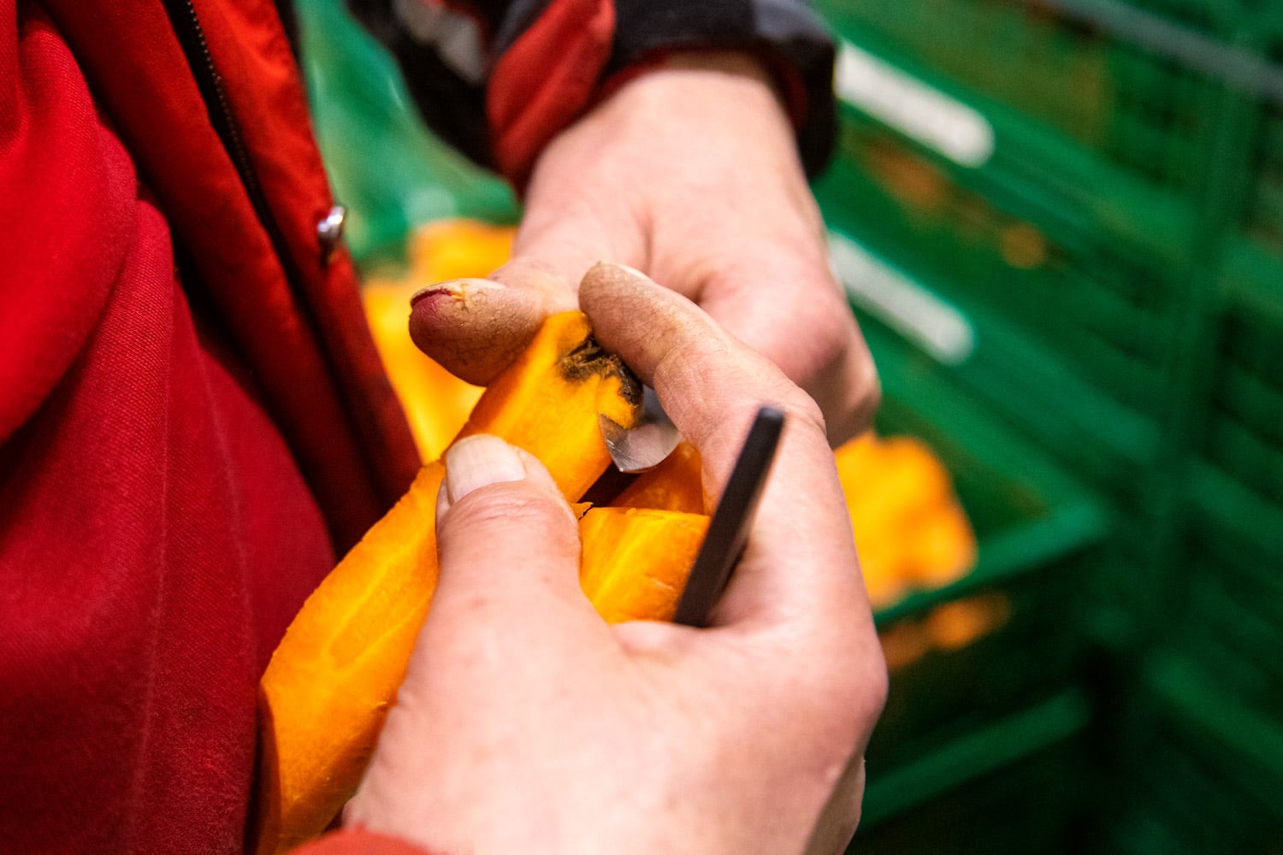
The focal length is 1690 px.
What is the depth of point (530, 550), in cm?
28.8
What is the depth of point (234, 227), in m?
0.33
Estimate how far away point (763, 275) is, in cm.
39.0
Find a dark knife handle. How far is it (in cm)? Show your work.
Location: (731, 519)
Opposite edges: (688, 624), (775, 409)
Size in the image = √((775 − 688)² + (624 − 409)²) = 232 px
Real size ≈ 3.8 cm
Distance from the camera = focal length × real size ÷ size in the image = 1690 × 3.8 ÷ 232 = 27.7 cm
